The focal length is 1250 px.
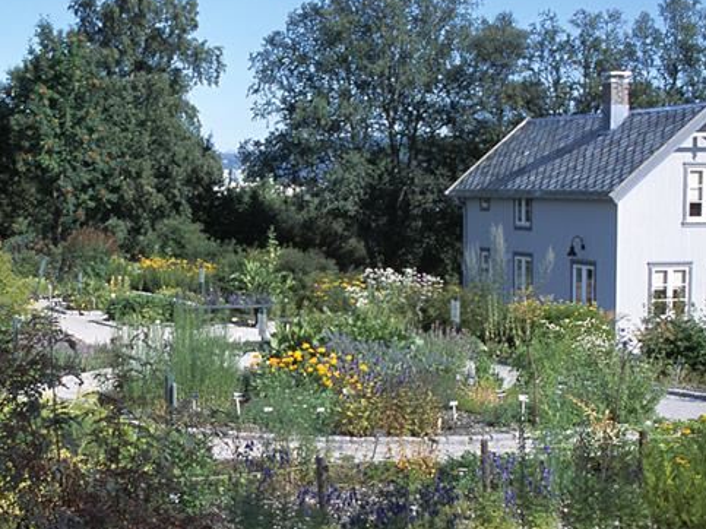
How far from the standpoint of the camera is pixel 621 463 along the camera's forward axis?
7443 mm

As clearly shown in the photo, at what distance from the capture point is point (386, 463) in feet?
31.0

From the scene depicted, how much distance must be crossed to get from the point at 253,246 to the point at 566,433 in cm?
3120

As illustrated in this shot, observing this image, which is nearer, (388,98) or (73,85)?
(73,85)

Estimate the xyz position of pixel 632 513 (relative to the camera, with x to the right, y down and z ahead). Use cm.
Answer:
(155, 138, 700)

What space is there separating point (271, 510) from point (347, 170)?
113 ft

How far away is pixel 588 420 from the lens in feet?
32.5

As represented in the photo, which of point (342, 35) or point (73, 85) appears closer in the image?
point (73, 85)

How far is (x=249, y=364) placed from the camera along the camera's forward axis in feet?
48.5

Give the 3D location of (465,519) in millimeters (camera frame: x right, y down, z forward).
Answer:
(631, 1431, 7039)

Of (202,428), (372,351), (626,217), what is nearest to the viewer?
(202,428)

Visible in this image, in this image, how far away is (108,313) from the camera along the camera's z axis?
75.6 feet

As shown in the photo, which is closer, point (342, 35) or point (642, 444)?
point (642, 444)

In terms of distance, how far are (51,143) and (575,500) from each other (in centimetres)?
2745

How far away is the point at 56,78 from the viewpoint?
3291cm

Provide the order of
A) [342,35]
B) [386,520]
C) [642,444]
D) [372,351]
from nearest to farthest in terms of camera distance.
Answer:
[386,520] → [642,444] → [372,351] → [342,35]

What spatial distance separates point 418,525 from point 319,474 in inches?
35.4

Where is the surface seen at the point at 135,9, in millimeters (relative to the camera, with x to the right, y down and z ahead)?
(-6440, -7542, 36980)

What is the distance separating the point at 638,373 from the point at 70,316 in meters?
13.3

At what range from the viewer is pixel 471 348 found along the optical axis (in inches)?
588

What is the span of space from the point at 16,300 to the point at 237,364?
5016mm

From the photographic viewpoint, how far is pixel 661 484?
711 cm

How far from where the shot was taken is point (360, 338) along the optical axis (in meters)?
14.3
